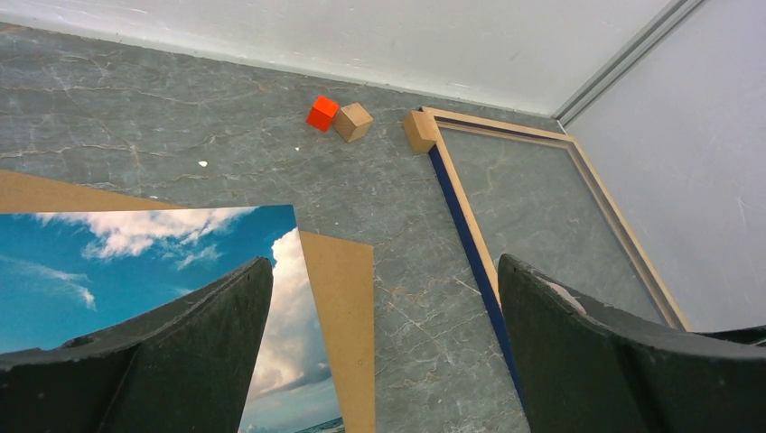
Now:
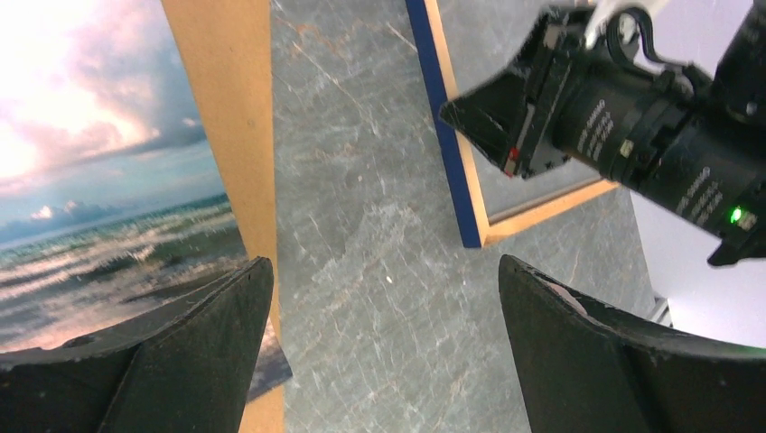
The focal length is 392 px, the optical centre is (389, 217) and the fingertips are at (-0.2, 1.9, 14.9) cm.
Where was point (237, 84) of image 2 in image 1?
[352, 335]
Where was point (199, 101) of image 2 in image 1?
[328, 350]
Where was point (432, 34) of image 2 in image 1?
[488, 281]
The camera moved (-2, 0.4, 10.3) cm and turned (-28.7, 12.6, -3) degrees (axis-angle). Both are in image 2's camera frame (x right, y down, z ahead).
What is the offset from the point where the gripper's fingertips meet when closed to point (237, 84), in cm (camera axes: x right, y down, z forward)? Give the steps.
Same point in image 1: (352, 335)
Lens distortion: small
Without the rotation = (352, 335) rotated by (28.7, -12.6, 3) degrees = (261, 130)
Disparity in y = 130 − 84 = 46 px
Pixels from centre = 130 − 217 = -87 px
Depth = (focal length × move down − pixels from centre × move ahead) / disparity = (392 × 0.4 − (-87) × 10.3) / 46 = (156.8 − (-896.1)) / 46 = 1052.9 / 46 = 22.9 cm
Right of the camera = (x − centre x) × depth / focal length = (237 − 389) × 22.9 / 392 = -8.9 cm
Down from the camera = (y − centre y) × depth / focal length = (84 − 217) × 22.9 / 392 = -7.8 cm
Offset = (right, down, depth) − fingertips = (-8.9, -7.8, 22.9) − (-0.2, 1.9, 14.9) = (-8.7, -9.7, 8.0) cm
Would closing now pinch that exact spot? no
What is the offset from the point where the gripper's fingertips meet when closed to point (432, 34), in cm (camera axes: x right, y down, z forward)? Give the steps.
Same point in image 1: (488, 281)
Lens distortion: small
Without the rotation = (488, 281) rotated by (28.7, -12.6, 3) degrees = (402, 82)
Disparity in y = 82 − 34 = 48 px
Pixels from centre = 82 − 217 = -135 px
Depth = (focal length × move down − pixels from centre × move ahead) / disparity = (392 × 0.4 − (-135) × 10.3) / 48 = (156.8 − (-1390.5)) / 48 = 1547.3 / 48 = 32.2 cm
Right of the camera = (x − centre x) × depth / focal length = (432 − 389) × 32.2 / 392 = 3.5 cm
Down from the camera = (y − centre y) × depth / focal length = (34 − 217) × 32.2 / 392 = -15.0 cm
Offset = (right, down, depth) − fingertips = (3.5, -15.0, 32.2) − (-0.2, 1.9, 14.9) = (3.7, -16.9, 17.3) cm
Would closing now pinch that exact spot? no
